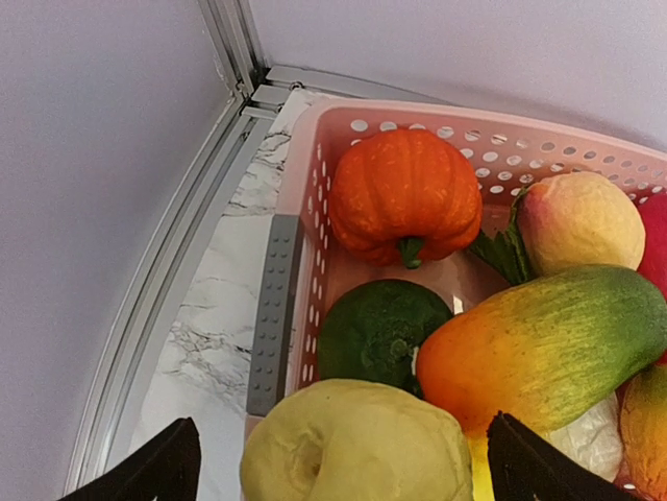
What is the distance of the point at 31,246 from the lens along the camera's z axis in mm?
162

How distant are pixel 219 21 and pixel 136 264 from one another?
0.222 m

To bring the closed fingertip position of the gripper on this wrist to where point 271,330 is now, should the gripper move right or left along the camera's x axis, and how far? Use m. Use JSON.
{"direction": "left", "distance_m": 0.026}

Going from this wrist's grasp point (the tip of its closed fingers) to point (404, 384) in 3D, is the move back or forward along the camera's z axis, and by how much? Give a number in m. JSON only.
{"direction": "forward", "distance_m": 0.051}

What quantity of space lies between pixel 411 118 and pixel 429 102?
0.143 metres

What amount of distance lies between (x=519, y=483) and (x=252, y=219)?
0.215 meters

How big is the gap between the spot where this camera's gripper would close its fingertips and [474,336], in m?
0.057

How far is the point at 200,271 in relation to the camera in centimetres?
22.6

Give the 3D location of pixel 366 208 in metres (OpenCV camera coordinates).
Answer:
(0.012, -0.022, 0.153)

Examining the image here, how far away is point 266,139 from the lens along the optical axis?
259mm

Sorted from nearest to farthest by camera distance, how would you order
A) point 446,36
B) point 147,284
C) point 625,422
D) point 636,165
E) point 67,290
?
point 625,422 → point 636,165 → point 67,290 → point 446,36 → point 147,284

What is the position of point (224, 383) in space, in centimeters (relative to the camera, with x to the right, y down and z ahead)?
(-7.2, 7.8, 20.2)

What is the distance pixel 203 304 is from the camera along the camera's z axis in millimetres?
219

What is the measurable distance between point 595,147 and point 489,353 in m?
0.140

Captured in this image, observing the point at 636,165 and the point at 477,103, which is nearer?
the point at 636,165

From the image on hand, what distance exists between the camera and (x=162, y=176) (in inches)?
10.70

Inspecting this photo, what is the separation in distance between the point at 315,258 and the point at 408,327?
57 millimetres

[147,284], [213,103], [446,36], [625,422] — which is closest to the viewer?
[625,422]

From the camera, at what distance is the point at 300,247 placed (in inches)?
5.74

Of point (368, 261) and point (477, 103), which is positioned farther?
point (477, 103)

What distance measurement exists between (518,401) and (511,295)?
40 millimetres

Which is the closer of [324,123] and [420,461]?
[420,461]

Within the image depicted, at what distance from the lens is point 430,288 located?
0.690 feet

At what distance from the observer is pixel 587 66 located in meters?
0.186

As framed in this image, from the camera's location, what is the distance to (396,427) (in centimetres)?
7.9

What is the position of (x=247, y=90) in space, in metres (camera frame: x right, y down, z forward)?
(-0.090, -0.163, 0.309)

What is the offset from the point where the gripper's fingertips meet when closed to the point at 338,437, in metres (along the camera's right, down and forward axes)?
(-0.001, -0.009, -0.014)
